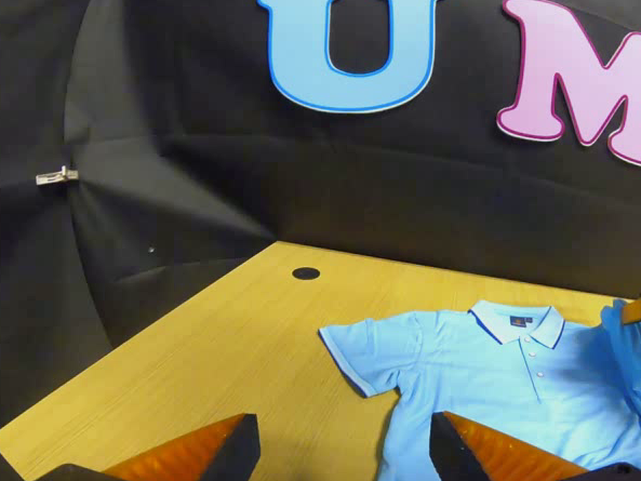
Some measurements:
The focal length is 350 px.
Depth to the spot at pixel 169,174, please. Measure in centimetres. Round it. Format: JSON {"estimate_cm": 71}
Please report the distance between the lens and the spot at pixel 204,355. Measure in centimetres. Round it. Format: JSON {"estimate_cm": 43}
The spot at pixel 296,82 and the spot at pixel 204,355: distance, in centimetres? Round it. Format: JSON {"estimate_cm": 51}
